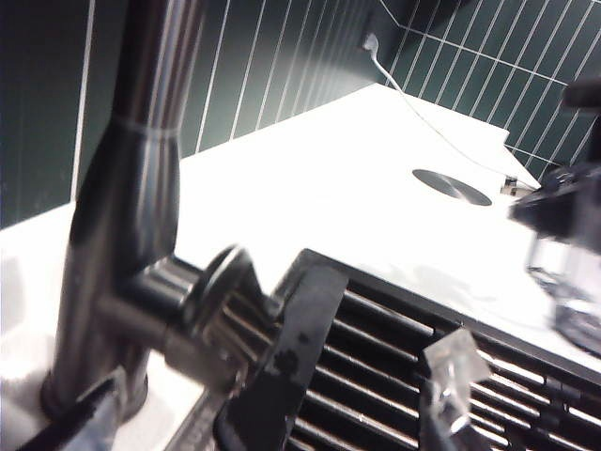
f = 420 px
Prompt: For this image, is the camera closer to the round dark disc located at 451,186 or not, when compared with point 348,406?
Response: nope

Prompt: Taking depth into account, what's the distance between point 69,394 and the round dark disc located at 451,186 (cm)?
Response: 79.6cm

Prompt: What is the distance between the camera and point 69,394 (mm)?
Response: 189mm

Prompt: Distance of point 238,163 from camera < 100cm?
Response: yep

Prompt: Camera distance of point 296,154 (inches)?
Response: 28.2in

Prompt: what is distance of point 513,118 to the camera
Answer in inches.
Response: 69.7in

